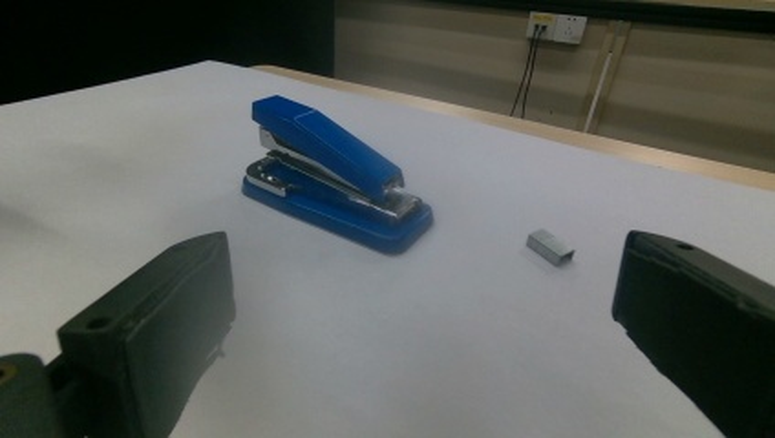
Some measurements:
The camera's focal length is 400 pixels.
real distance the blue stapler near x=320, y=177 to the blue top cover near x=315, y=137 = 0.026 metres
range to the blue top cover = 0.241 metres
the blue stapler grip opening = 0.060 metres
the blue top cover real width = 0.027 metres
